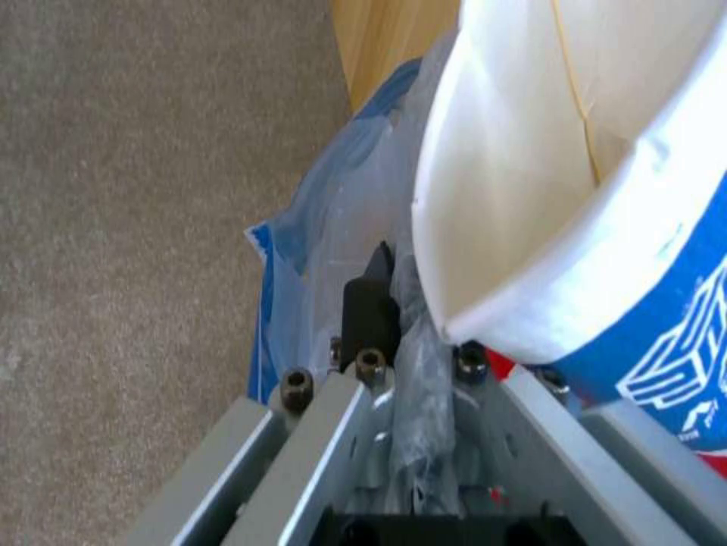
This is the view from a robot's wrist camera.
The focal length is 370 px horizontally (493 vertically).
Prompt: am i right that the spot at pixel [79, 390] is further from camera than the spot at pixel [581, 439]
A) Yes
B) No
Response: A

Prompt: Compute the depth of the spot at pixel [54, 524] in camera coordinates.
A) 90.3 cm
B) 32.9 cm
C) 54.5 cm
Response: B

Prompt: Distance to the spot at pixel [241, 129] exceeds distance to the spot at pixel [69, 417] by how much?
A) 12.0 cm
B) 26.1 cm
Response: A

Prompt: ok so the spot at pixel [195, 295] and the spot at pixel [569, 453], which one is further away from the camera in this shot
A) the spot at pixel [195, 295]
B) the spot at pixel [569, 453]
Response: A

Prompt: Judging from the image, how far is the spot at pixel [241, 129] from the spot at pixel [54, 524]?
A) 36.0 cm
B) 17.2 cm
C) 3.9 cm
D) 8.2 cm
Response: A

